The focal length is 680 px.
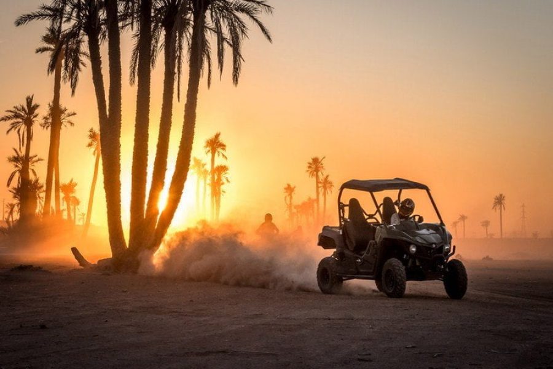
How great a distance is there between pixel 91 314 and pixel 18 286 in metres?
6.53

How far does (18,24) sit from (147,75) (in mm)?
6464

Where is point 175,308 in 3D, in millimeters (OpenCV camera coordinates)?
(-1908, 2338, 12797)

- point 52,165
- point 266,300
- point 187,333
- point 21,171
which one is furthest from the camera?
point 21,171

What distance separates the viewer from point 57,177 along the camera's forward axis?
60.1 m

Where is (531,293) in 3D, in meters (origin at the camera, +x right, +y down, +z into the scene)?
(6.64, 2.84, 17.67)

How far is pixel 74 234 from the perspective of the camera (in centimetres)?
6812

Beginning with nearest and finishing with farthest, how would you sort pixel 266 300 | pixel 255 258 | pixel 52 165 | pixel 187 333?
pixel 187 333, pixel 266 300, pixel 255 258, pixel 52 165

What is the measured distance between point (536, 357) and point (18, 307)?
31.0 ft

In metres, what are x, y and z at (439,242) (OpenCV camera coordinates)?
(3.46, 1.23, 14.37)

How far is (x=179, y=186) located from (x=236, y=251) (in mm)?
3441

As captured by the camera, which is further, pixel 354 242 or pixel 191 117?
pixel 191 117

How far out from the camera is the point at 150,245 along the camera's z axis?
2286 centimetres

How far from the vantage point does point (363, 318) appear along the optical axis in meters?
10.9

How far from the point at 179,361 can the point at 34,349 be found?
6.97ft

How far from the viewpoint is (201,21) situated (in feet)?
73.7

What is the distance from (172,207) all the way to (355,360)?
16.1 m

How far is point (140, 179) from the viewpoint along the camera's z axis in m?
23.1

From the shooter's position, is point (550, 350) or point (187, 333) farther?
point (187, 333)

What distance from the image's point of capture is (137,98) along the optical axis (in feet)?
76.6

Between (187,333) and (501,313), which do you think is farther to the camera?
(501,313)

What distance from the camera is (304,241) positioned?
20250 millimetres

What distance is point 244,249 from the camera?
20.9 meters
